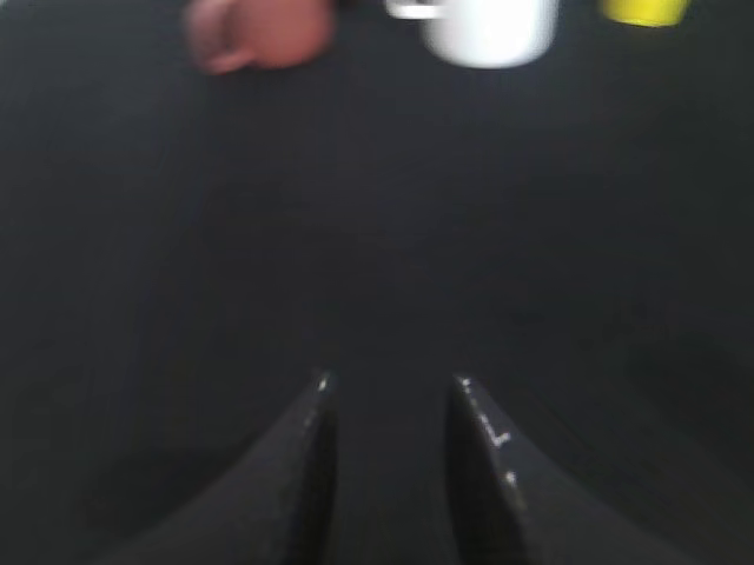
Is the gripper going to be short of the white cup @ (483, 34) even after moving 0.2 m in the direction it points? yes
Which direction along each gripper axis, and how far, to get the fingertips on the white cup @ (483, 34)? right 6.9 cm, up 7.6 cm, forward 33.0 cm
